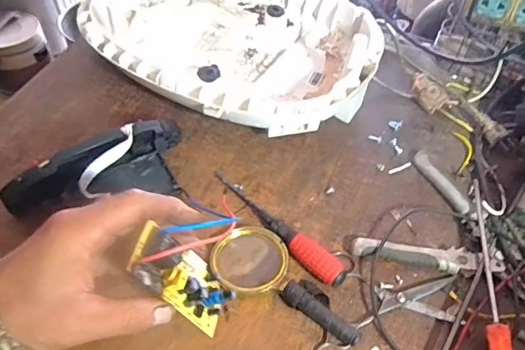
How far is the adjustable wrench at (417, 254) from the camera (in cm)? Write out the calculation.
Opposite edges: (350, 249), (505, 266)
True size across the line of sight ≈ 14.9 cm
Apparent size = sqrt((505 - 350)^2 + (266 - 249)^2) = 156 px
Focal length ≈ 460 px
Depth = focal length * true size / apparent size = 460 * 14.9 / 156 = 43.9 cm
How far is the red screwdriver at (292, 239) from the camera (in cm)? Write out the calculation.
Opposite edges: (215, 173), (346, 275)
True size across the line of sight ≈ 16.0 cm
Apparent size = sqrt((346 - 215)^2 + (275 - 173)^2) = 166 px
Depth = focal length * true size / apparent size = 460 * 16.0 / 166 = 44.3 cm
